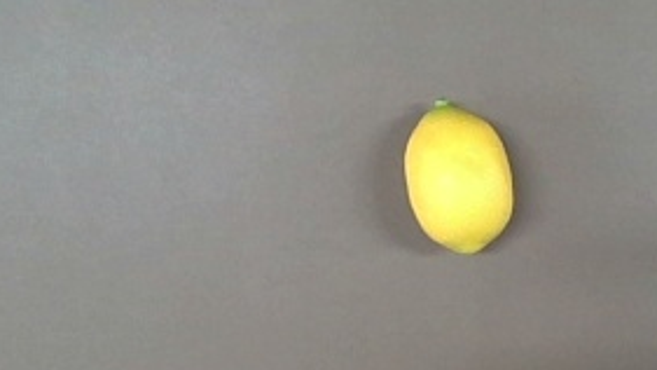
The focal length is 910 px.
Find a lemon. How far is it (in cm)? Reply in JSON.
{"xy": [461, 186], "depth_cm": 52.4}
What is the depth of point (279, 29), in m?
0.567
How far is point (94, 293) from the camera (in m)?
0.587
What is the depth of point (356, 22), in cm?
56.7
